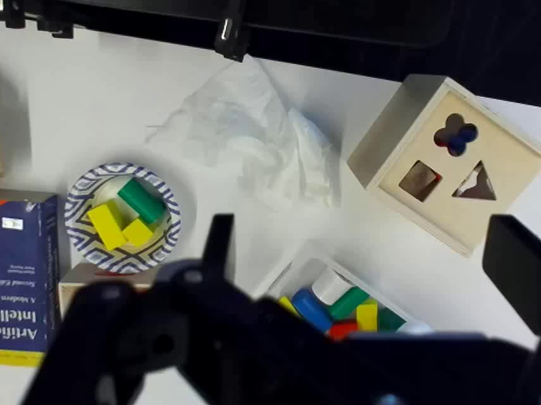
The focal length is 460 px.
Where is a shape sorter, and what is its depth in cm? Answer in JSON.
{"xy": [480, 203], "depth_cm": 49.3}
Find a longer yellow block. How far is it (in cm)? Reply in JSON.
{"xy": [107, 224], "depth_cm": 60.9}
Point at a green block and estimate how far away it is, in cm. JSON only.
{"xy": [142, 199], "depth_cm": 60.3}
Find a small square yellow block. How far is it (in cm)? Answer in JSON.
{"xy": [137, 233], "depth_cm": 61.1}
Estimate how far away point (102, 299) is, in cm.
10.3
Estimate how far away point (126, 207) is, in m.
0.627
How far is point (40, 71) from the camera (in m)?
0.593
